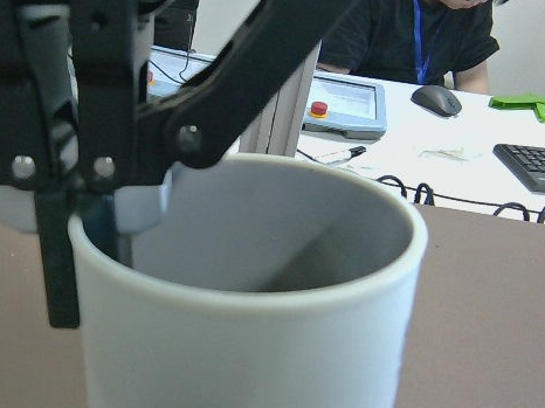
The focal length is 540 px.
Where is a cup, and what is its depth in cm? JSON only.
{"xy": [252, 332], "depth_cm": 10.6}
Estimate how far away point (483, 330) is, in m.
0.46
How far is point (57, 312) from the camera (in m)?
0.14
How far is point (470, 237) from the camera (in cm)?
57.9
